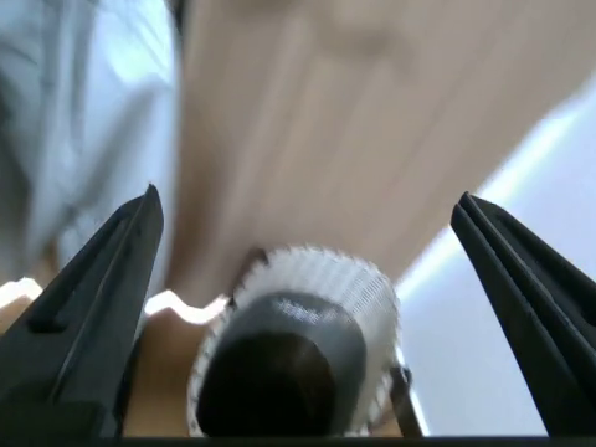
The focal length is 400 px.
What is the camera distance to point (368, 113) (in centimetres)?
78.6

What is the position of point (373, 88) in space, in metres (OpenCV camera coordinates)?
(0.138, -0.248, 0.745)

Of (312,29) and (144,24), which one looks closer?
(144,24)

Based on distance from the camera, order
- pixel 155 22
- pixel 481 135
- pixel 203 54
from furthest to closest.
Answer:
1. pixel 481 135
2. pixel 203 54
3. pixel 155 22

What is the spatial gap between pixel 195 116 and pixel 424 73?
0.42 meters

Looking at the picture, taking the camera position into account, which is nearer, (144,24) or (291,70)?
(144,24)

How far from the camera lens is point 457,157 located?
0.89 meters

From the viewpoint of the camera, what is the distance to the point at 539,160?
862mm

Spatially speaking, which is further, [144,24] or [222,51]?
[222,51]

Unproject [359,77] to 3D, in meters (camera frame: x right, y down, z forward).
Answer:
(0.110, -0.260, 0.721)

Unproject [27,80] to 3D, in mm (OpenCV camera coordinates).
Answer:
(-388, -206, 556)

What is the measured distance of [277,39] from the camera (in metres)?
0.63

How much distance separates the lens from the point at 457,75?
0.75 meters

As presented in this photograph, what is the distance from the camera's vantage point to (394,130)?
2.689 ft

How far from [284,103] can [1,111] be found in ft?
1.48

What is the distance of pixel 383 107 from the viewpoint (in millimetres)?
782

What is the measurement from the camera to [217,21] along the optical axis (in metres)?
0.58

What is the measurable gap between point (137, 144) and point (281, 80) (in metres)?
0.32

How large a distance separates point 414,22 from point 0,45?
2.008 ft

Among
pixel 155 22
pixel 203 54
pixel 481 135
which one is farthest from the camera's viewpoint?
pixel 481 135

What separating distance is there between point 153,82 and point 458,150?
2.269 ft

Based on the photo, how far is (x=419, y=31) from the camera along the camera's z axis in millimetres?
673

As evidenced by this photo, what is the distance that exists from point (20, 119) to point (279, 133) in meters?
0.44
